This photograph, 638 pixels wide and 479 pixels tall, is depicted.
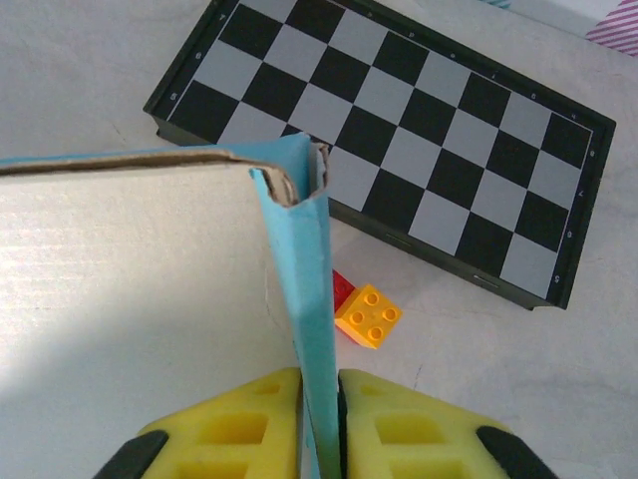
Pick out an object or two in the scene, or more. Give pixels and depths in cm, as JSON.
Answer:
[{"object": "orange building brick", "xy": [369, 314], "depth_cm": 26.3}, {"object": "chessboard", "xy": [400, 130], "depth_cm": 31.4}, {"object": "red brick", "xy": [342, 289], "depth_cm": 30.1}]

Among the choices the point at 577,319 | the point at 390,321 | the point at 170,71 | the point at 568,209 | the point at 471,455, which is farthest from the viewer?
the point at 577,319

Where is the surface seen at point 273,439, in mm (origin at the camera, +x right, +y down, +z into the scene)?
(-6, 31, 62)

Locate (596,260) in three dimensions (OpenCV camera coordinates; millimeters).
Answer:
(263, 19, 362)

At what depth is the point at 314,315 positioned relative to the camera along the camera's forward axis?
64 millimetres

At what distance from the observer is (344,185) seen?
29.8 centimetres

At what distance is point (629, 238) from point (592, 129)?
0.115 meters

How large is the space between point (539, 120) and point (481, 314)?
17.5 centimetres

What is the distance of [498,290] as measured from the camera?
0.328 metres

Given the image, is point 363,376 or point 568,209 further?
point 568,209

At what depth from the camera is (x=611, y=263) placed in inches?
14.30

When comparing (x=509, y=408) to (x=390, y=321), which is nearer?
(x=390, y=321)

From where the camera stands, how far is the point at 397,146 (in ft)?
1.020

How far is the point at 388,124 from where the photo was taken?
1.029 feet

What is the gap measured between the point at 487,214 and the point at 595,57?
255mm

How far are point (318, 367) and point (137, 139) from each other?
12.39 inches

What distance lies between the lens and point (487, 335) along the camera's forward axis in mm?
333

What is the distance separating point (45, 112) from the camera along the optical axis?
317 mm
